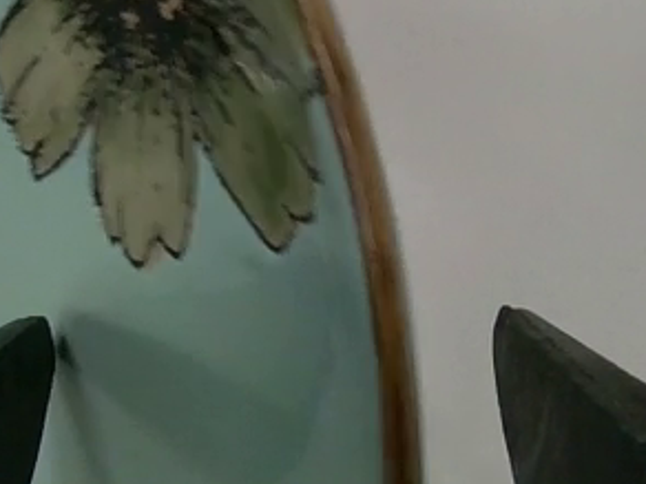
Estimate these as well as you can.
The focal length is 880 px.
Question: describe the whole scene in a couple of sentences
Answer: The left side is filled by part of a light blue-green dish with a brown edge and a flower design with pale, dark-outlined petals. The right side is a plain off-white surface. Two dark gripper fingers poke in from the lower left and lower right, and there's a soft shadow or reflection on the dish.

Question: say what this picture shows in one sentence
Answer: A close-up of a pale teal plate-like item with a brown rim and a painted flower, on a whitish surface, with dark gripper fingertips at the left and right edges.

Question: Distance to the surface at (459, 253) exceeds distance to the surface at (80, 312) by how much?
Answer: 26.6 centimeters

